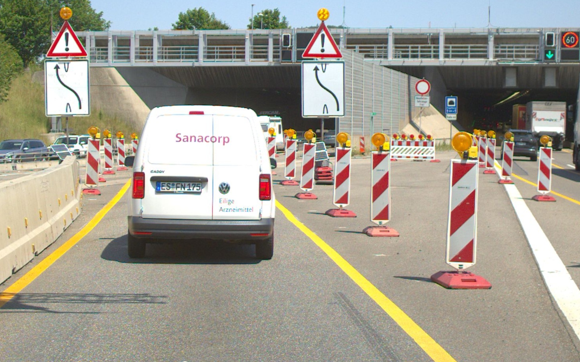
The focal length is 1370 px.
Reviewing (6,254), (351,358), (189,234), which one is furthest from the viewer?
(189,234)

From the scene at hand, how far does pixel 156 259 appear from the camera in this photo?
16.1 metres

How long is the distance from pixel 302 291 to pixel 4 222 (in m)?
3.01

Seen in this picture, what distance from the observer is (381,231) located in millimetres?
20477

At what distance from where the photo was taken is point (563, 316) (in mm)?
11606

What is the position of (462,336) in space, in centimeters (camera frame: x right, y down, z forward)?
(130, 116, 1038)

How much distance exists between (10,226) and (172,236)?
2069mm

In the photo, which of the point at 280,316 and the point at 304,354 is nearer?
the point at 304,354

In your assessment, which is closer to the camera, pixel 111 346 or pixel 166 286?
pixel 111 346

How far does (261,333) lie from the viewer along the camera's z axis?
10.5 meters

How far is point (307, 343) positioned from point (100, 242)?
9.10m

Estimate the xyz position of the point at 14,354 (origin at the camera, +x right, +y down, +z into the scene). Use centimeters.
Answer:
(-185, 116, 918)

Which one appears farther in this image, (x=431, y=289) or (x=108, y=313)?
(x=431, y=289)

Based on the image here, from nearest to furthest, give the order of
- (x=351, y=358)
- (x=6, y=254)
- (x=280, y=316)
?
(x=351, y=358) < (x=280, y=316) < (x=6, y=254)

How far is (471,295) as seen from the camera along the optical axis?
535 inches

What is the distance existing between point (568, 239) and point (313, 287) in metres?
8.20

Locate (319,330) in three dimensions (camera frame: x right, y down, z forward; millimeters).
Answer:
(227, 1143, 10569)

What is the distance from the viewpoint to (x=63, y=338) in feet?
32.6

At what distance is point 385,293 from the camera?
517 inches

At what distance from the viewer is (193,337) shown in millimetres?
10160

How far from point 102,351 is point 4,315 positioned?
78.7 inches

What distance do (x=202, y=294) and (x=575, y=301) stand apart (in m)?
3.52

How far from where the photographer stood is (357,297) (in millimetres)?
12839
